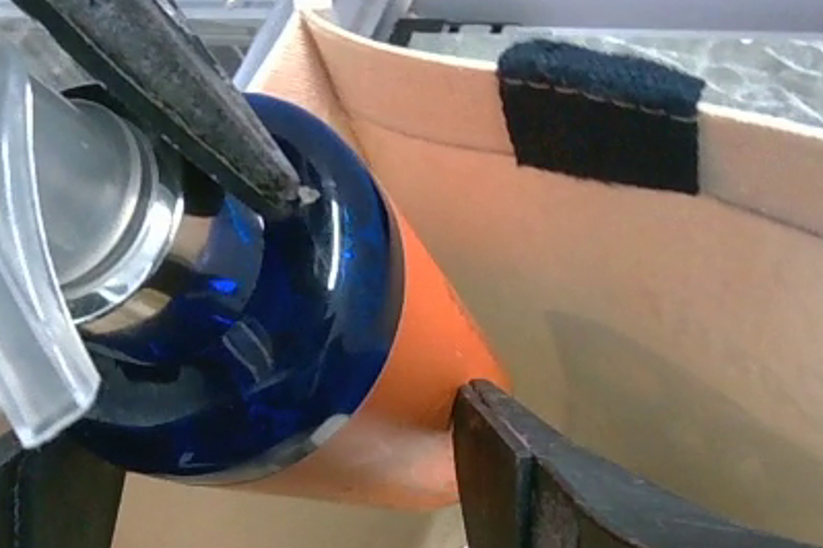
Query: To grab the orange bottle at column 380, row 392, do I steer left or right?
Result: right
